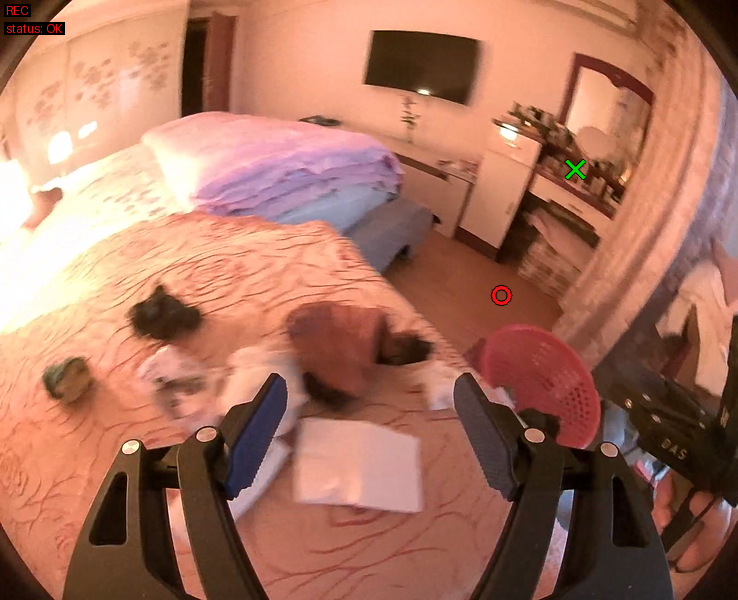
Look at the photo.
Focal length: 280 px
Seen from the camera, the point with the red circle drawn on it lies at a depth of 1353 millimeters.
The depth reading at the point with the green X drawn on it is 1162 millimeters.
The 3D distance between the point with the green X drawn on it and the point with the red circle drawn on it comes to 905 millimeters.
